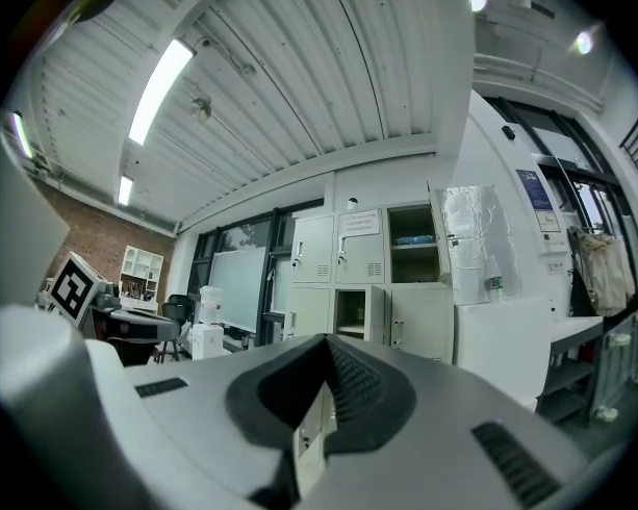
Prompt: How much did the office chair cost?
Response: I can't tell the chair's price from a photo.

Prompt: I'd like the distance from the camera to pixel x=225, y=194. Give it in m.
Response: It's 2.48 metres away.

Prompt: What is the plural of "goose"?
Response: The plural of "goose" is "geese".

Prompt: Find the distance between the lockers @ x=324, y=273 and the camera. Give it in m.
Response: About 0.89 metres.

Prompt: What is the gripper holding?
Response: Nothing

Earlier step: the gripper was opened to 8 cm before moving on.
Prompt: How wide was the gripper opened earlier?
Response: 8 cm

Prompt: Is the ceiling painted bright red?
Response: No, the ceiling is white.

